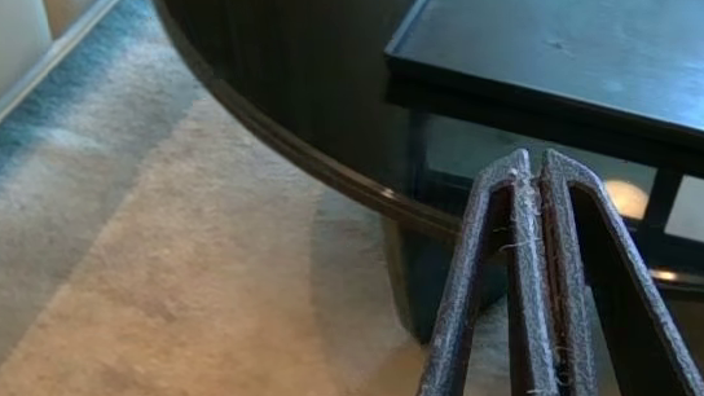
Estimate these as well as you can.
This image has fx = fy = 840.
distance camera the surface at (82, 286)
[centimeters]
I'd say 104.9 centimeters.
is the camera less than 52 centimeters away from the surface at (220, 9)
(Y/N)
N.
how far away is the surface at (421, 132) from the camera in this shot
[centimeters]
I'd estimate 56.5 centimeters.
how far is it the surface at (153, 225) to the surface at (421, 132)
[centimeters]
Just about 62.7 centimeters.
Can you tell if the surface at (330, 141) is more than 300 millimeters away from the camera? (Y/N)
Y.
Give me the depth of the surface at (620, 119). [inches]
Maybe 21.8 inches.
